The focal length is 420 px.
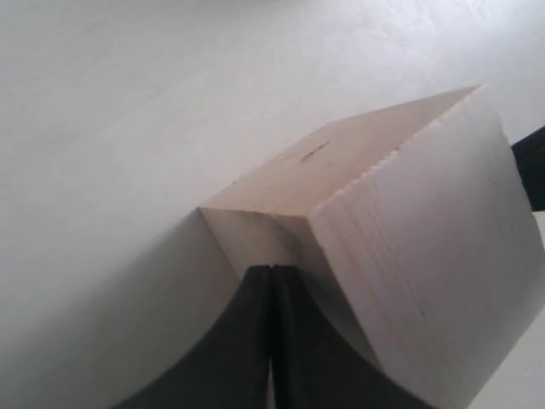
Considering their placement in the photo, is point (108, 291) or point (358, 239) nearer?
point (358, 239)

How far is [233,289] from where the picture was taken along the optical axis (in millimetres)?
173

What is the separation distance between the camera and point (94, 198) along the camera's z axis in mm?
148

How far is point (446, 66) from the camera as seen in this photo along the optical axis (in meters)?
0.242

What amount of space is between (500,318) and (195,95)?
5.10 inches

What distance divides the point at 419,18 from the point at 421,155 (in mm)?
156

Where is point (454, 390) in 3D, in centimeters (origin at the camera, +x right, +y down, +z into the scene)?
(4.8, 5.4, 11.1)

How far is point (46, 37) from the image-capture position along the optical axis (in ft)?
0.467

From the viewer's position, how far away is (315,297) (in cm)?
10.9

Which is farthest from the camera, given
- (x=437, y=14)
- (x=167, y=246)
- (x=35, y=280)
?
(x=437, y=14)

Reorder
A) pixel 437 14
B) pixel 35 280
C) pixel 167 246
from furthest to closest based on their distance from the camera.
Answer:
pixel 437 14 → pixel 167 246 → pixel 35 280

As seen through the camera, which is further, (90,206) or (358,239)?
(90,206)

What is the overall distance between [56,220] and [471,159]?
0.131 metres

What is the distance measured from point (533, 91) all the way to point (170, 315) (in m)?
0.272

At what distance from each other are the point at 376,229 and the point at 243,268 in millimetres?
71

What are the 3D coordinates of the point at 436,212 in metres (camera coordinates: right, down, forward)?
(0.043, 0.007, 0.110)

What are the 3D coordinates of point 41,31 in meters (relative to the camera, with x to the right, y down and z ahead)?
(-0.077, -0.051, 0.142)

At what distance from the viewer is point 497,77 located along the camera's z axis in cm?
26.5

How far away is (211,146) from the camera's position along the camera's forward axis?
0.170 metres

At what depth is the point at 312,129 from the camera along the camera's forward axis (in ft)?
0.640

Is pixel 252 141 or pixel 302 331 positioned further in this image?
pixel 252 141

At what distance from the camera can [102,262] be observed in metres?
0.149

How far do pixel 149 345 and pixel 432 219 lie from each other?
0.364 feet
